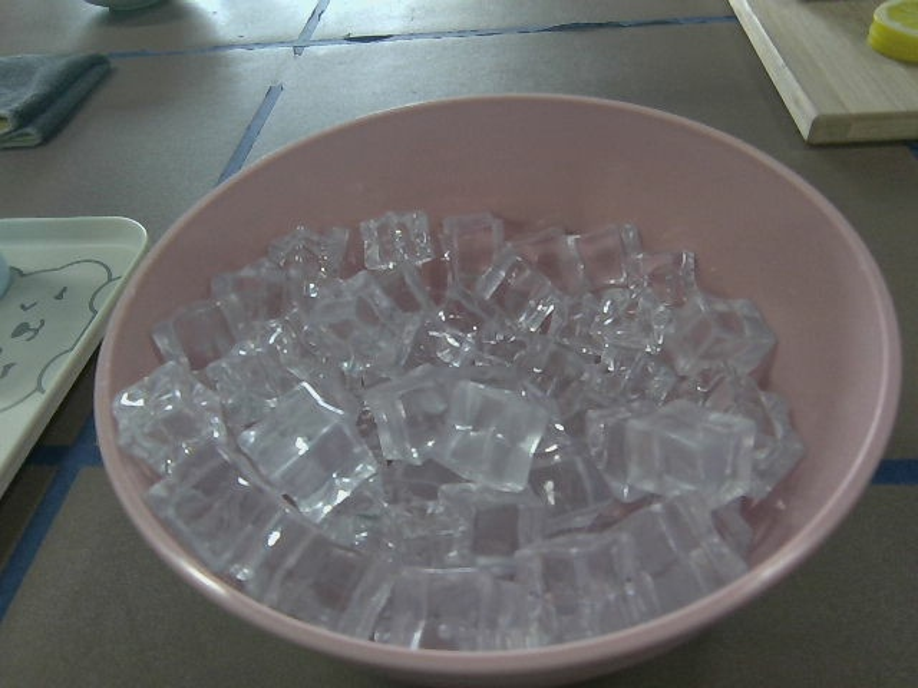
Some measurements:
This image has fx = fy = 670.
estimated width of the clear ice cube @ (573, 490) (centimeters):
2
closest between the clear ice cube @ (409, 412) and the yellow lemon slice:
clear ice cube
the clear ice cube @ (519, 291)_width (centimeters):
2
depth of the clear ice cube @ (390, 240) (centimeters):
24
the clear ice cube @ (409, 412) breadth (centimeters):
2
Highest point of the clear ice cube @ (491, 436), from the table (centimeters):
7
